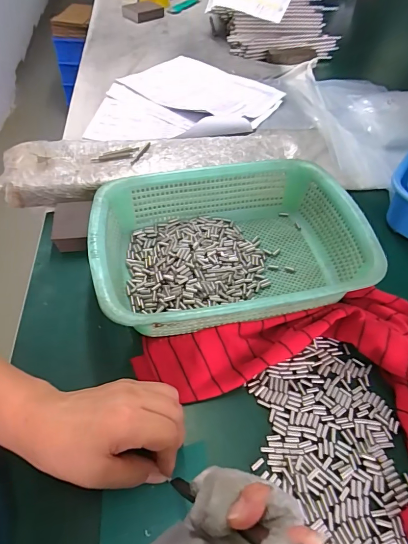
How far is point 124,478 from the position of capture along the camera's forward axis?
0.924 feet

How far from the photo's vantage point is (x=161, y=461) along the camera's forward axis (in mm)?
292

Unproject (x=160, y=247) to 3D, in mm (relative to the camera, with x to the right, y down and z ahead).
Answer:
(-55, -31, 453)

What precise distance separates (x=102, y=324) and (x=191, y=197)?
20.4 centimetres

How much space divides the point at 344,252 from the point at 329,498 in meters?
0.253

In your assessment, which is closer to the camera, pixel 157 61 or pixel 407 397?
pixel 407 397

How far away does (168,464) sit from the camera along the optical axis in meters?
0.295

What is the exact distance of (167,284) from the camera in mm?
413

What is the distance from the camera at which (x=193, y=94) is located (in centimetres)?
76.9

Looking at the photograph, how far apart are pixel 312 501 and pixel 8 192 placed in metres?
0.494

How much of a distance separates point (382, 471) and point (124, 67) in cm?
85.8

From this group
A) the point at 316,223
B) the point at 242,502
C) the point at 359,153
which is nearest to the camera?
the point at 242,502

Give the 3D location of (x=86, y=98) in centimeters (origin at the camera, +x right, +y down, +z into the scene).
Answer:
(-23.4, -34.6, 71.9)

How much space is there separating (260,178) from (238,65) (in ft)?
1.720

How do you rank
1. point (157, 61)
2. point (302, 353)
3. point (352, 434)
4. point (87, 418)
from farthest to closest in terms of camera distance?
point (157, 61)
point (302, 353)
point (352, 434)
point (87, 418)

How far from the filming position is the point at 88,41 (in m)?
0.898

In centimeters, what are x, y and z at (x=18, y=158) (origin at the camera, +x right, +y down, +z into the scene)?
(-26.1, -15.9, 50.8)

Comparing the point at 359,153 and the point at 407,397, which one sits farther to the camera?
the point at 359,153

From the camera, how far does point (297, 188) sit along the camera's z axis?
0.493m

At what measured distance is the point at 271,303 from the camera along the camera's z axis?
338 mm

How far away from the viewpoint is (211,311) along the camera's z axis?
0.329m

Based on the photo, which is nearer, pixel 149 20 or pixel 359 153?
pixel 359 153

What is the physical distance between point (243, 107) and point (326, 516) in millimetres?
691
